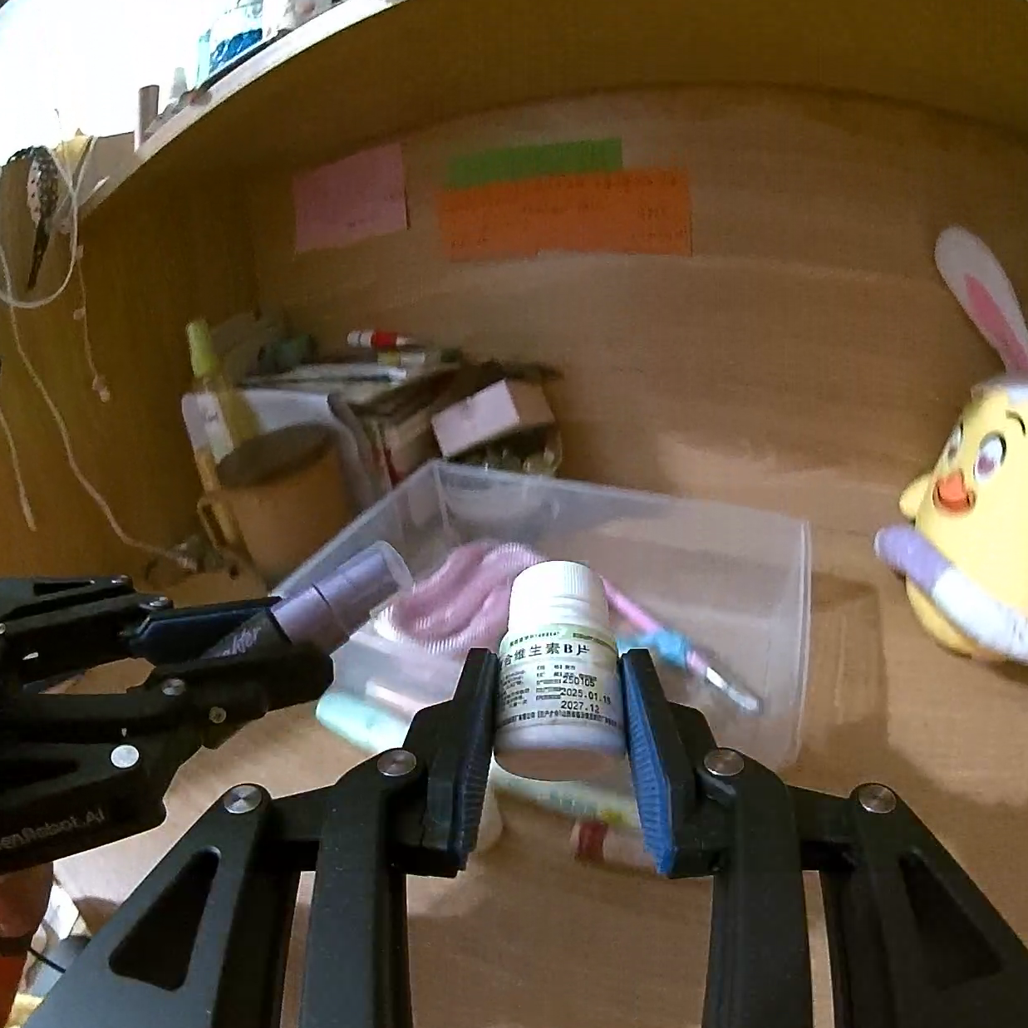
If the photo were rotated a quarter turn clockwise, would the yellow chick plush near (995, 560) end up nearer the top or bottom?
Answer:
bottom
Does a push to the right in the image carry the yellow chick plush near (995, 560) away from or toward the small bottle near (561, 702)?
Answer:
away from
